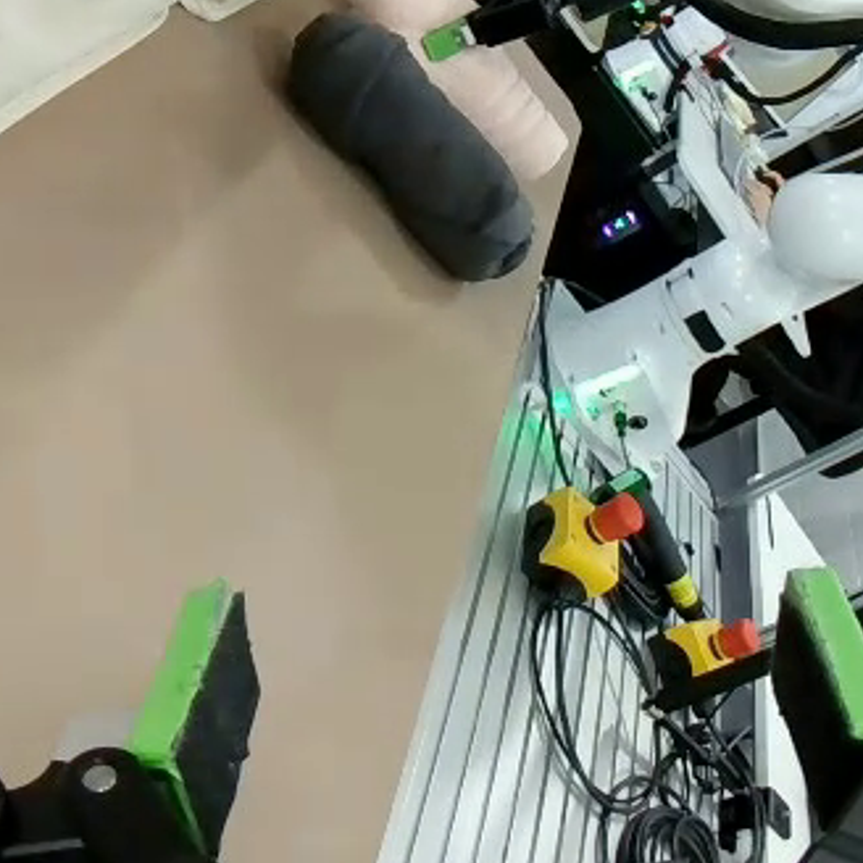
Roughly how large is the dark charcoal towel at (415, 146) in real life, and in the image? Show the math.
Actual size: about 21.4 cm
Edge pixels: (305, 28), (522, 261)
Apparent size = sqrt((522 - 305)^2 + (261 - 28)^2) = 318 px
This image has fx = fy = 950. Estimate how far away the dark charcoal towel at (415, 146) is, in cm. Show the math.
Distance = focal length * actual size / apparent size = 950 * 21.4 / 318 = 63.9 cm
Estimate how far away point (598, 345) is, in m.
1.06
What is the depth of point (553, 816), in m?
0.69
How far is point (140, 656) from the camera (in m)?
0.33
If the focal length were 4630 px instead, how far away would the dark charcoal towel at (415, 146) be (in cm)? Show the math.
Distance = focal length * actual size / apparent size = 4630 * 21.4 / 318 = 311.6 cm
